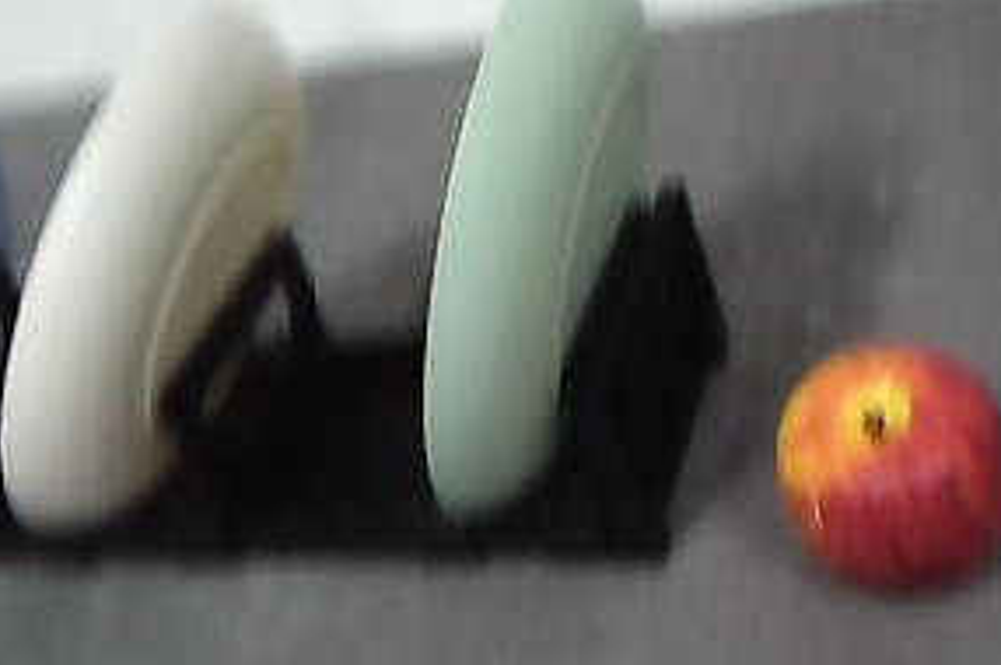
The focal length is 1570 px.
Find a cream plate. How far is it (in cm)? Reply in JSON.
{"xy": [148, 260], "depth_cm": 48.2}
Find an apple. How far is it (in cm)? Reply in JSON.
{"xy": [890, 460], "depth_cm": 45.1}
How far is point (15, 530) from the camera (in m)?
0.597
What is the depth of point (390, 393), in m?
0.621
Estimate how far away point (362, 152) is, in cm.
79.2
